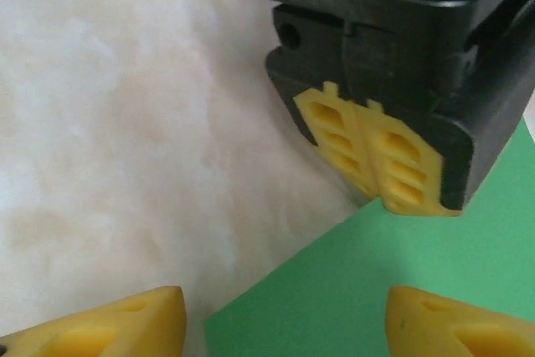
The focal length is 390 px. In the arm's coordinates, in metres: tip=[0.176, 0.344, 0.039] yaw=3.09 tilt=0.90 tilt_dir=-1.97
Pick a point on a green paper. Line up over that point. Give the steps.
Green paper: pixel (305, 332)
Spot straight below the gripper: (249, 308)
Offset right in the picture ~ 0.018 m
Offset up in the picture ~ -0.007 m
Picture right, in the arm's axes = (cos(yaw), sin(yaw)) = (cos(3.09), sin(3.09)) = (-0.999, 0.052)
Picture up, in the arm's axes = (-sin(yaw), cos(yaw)) = (-0.052, -0.999)
Move = offset right * picture right + offset up * picture up = 0.018 * (-0.999, 0.052) + (-0.007) * (-0.052, -0.999) = (-0.018, 0.008) m
Goal = tip + move = (0.176, 0.344) + (-0.018, 0.008) = (0.158, 0.352) m
Distance to move = sqrt((-0.018)**2 + 0.008**2) = 0.01970 m
Already lined up (within 0.02 m)? 0.01970 < 0.02, so yes
